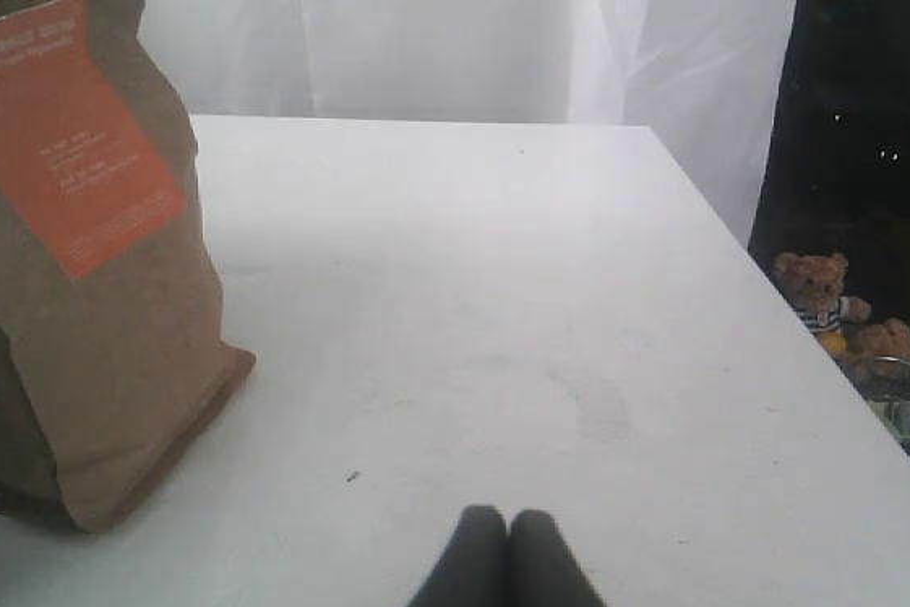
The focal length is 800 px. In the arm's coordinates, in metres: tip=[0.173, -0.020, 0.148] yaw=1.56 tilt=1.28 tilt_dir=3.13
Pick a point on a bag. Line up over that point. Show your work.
Bag: pixel (112, 365)
Where the gripper would land: below the image
Error right in the image: about -0.147 m
Error up in the image: about 0.163 m
Image right, in the arm's axes = (cos(yaw), sin(yaw)) = (cos(1.56), sin(1.56)) = (0.011, 1.000)
Image up, in the arm's axes = (-sin(yaw), cos(yaw)) = (-1.000, 0.011)
Move = error right * image right + error up * image up = -0.147 * (0.011, 1.000) + 0.163 * (-1.000, 0.011) = (-0.165, -0.145) m
Target = tip + move = (0.173, -0.020) + (-0.165, -0.145) = (0.008, -0.165) m
Distance to move = sqrt((-0.165)^2 + (-0.145)^2) = 0.220 m
Lined up to begin with (within 0.02 m)? 0.220 >= 0.02, so no
